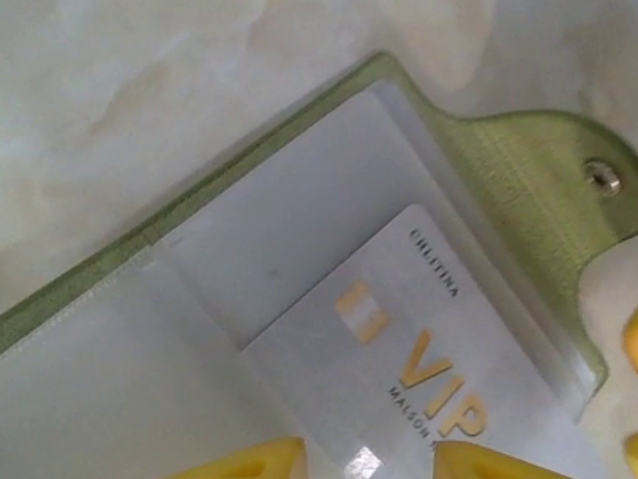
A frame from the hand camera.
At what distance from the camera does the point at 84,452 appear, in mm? ~119 millimeters
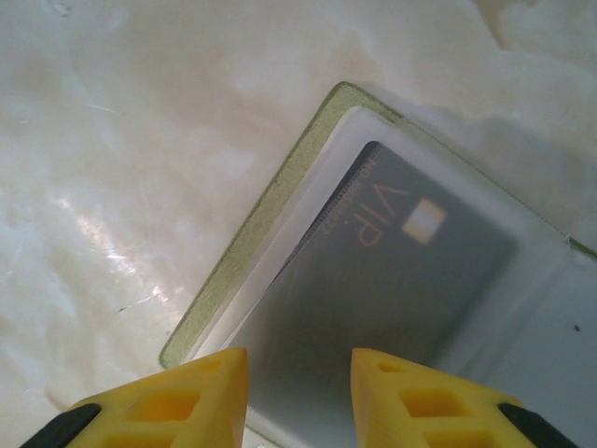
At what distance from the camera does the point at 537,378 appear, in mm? ~110 millimeters
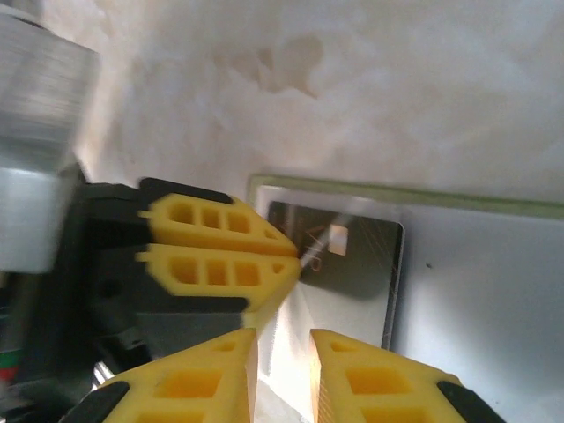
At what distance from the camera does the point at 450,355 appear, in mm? ~119 millimeters
